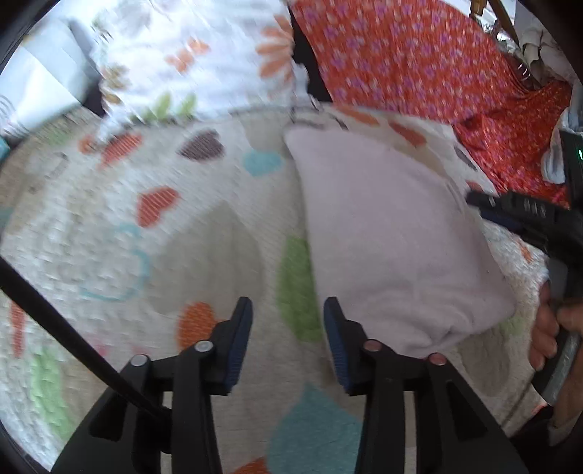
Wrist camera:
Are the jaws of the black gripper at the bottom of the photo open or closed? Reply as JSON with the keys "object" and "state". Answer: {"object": "black gripper", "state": "open"}
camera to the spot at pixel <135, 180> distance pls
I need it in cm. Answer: 24.9 centimetres
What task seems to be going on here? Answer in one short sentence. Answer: A robot seems to be folding or handling a piece of cloth on a bed or similar patterned surface.
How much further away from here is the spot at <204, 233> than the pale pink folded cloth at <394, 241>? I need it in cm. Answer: 4.9 centimetres
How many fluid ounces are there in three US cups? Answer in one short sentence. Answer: Three US cups hold 24 US fluid ounces.
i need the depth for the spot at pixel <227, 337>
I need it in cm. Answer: 7.5 centimetres
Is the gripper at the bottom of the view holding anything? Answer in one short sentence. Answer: No, its two black fingers are open with nothing gripped between them.
